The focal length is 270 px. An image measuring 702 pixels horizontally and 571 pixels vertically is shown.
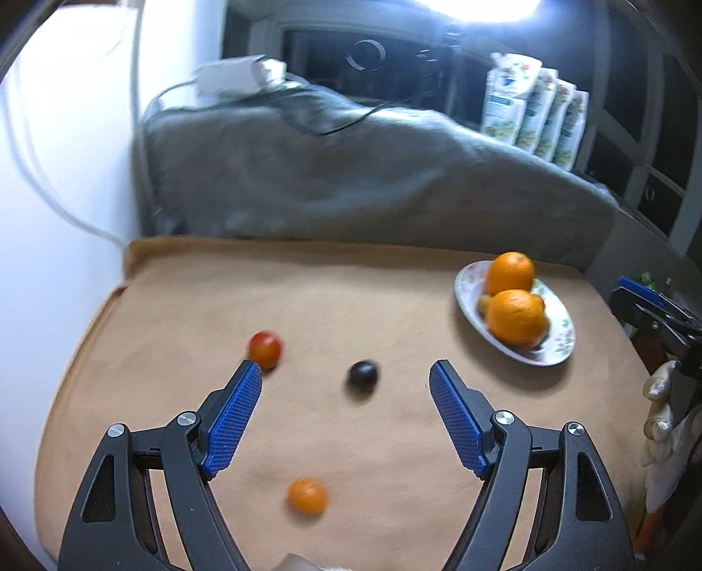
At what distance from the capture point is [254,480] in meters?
0.153

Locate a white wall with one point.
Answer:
(80, 157)

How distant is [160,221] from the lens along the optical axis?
305 millimetres

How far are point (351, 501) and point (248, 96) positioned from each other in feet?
1.395

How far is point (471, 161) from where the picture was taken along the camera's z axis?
28.5cm

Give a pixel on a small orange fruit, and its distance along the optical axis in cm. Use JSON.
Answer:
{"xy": [307, 495], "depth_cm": 13.9}

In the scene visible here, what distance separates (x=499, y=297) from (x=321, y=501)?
249 millimetres

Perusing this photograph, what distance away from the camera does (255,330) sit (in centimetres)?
26.0

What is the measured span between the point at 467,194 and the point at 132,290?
455mm

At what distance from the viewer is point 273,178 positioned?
29.4cm

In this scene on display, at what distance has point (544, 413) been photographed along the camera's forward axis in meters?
0.204

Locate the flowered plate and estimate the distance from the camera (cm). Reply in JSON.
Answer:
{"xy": [557, 347], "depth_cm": 24.8}

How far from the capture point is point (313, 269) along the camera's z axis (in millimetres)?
335

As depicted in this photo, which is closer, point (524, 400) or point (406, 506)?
point (406, 506)

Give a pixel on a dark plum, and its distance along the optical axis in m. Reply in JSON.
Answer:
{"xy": [362, 374], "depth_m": 0.217}

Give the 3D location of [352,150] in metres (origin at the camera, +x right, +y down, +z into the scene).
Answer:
(0.008, -0.163, 0.281)

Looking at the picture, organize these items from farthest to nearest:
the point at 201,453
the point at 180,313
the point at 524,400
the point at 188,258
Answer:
the point at 188,258 → the point at 180,313 → the point at 524,400 → the point at 201,453

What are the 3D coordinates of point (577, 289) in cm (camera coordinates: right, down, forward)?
(44.3, -0.6, 37.4)

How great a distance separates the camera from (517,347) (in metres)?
0.245

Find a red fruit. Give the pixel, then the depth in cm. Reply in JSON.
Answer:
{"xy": [264, 349], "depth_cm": 22.1}

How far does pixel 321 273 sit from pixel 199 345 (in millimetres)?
168

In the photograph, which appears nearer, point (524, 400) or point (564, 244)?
point (524, 400)
